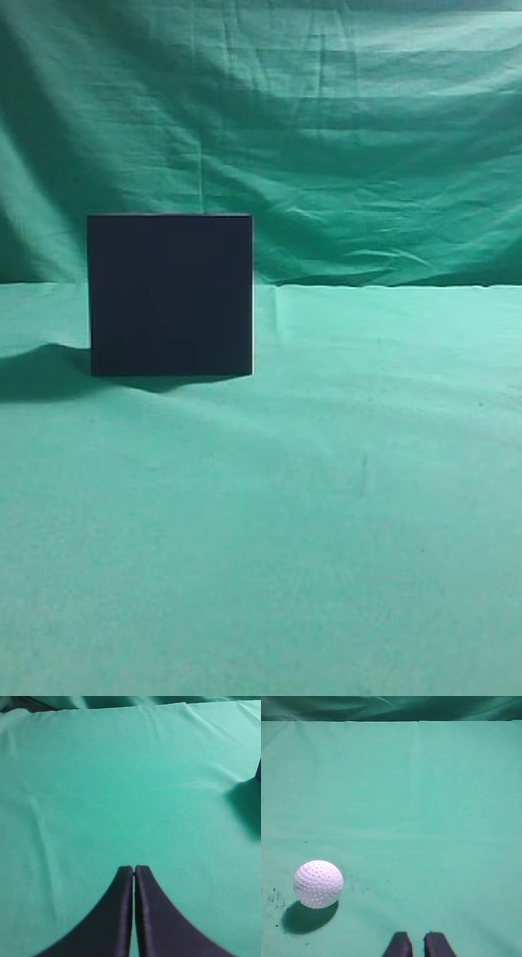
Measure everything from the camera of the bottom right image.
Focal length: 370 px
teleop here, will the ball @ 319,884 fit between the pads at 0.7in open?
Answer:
No.
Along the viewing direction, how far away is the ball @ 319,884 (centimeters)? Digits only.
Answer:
29.5
